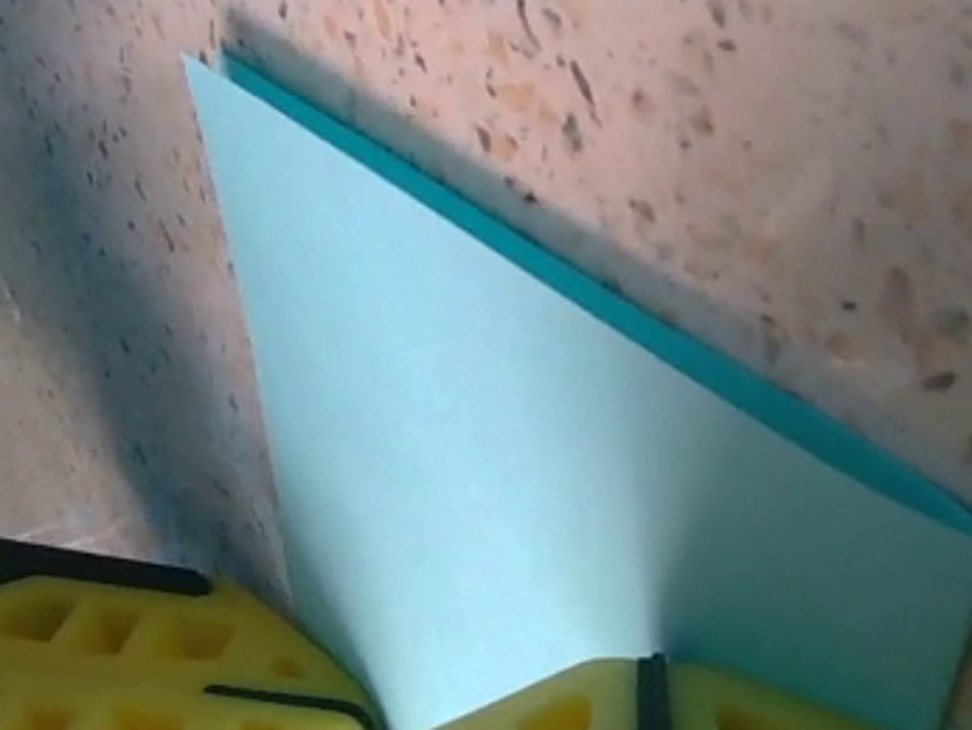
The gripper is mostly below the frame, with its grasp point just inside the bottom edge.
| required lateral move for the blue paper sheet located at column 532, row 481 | Left. |
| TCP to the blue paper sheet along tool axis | 14 mm. |
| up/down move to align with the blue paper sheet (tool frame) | Up: 15 mm. |
